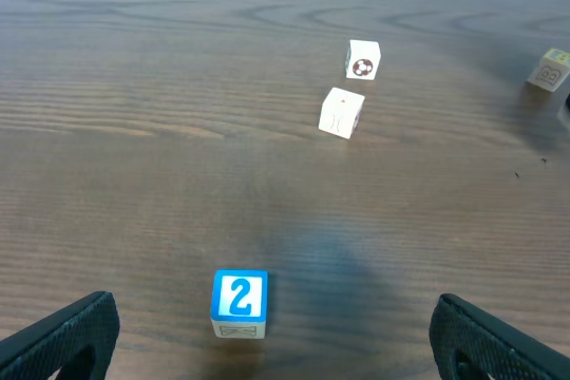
Suppose the cube at [343, 103] stays put and the block at [240, 284] is blown toward it. Would the block at [240, 284] drift to the right in the photo? Yes.
Viewed from the camera, which direction does the block at [240, 284] move if it trades places with the cube at [343, 103]: right or left? Right.
